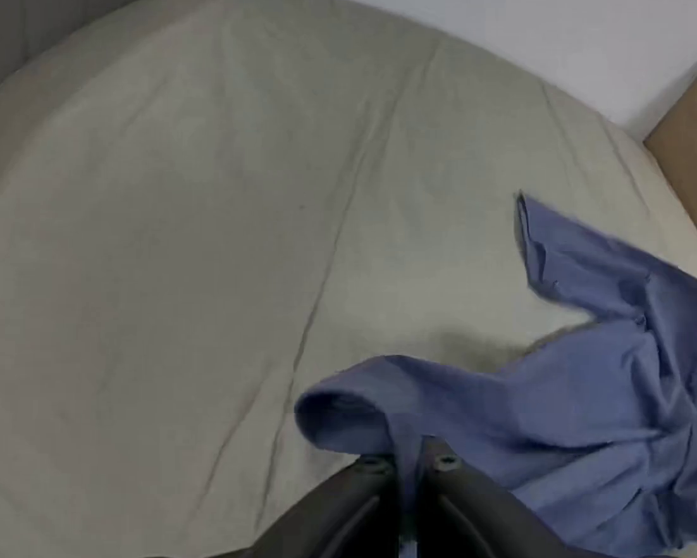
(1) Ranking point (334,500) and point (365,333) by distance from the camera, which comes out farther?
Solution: point (365,333)
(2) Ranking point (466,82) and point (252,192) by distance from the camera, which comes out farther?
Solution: point (466,82)
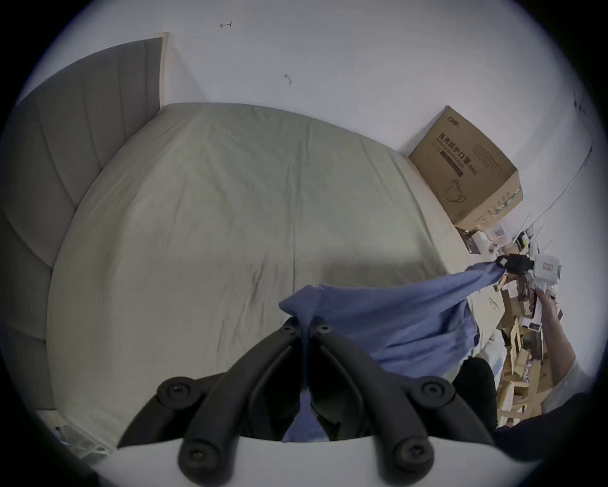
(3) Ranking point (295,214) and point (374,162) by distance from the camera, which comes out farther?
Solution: point (374,162)
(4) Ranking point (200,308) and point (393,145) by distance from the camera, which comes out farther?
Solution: point (393,145)
